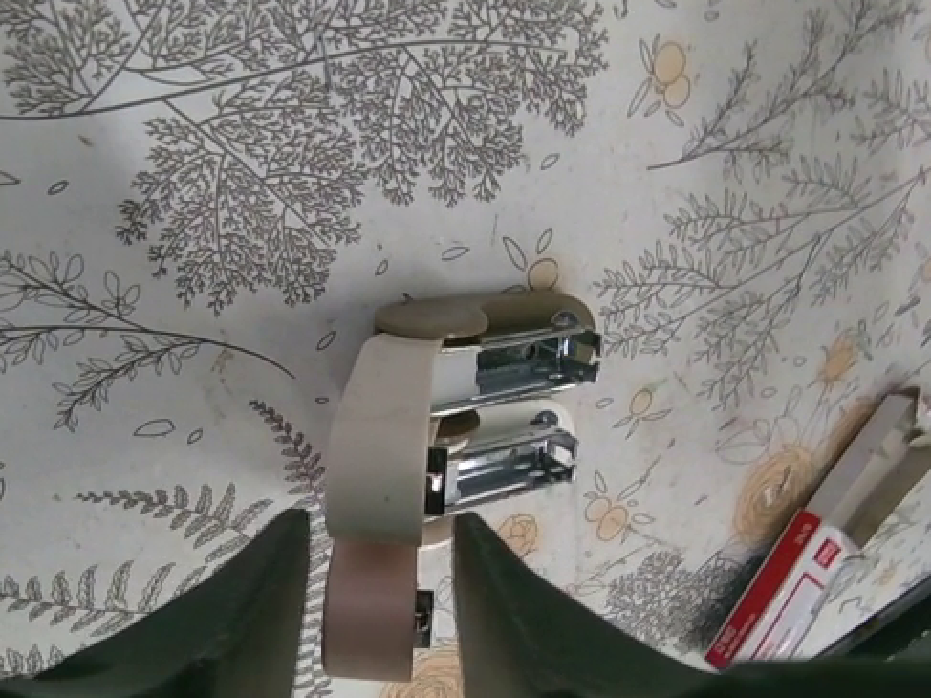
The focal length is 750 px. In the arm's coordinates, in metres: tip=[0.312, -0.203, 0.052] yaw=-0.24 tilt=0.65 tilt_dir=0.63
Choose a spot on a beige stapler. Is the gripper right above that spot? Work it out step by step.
Beige stapler: at (387, 435)
Going straight down, the gripper lands at: (305, 443)
Offset right in the image: about -0.004 m
Offset up in the image: about 0.024 m
Image right, in the arm's axes = (cos(yaw), sin(yaw)) = (cos(-0.24), sin(-0.24)) = (0.971, -0.238)
Image up, in the arm's axes = (-sin(yaw), cos(yaw)) = (0.238, 0.971)
Move = offset right * image right + offset up * image up = -0.004 * (0.971, -0.238) + 0.024 * (0.238, 0.971) = (0.002, 0.024) m
Goal = tip + move = (0.312, -0.203) + (0.002, 0.024) = (0.314, -0.179) m
Distance to move = sqrt(0.002^2 + 0.024^2) = 0.024 m
Lined up (within 0.02 m)? 0.024 >= 0.02, so no
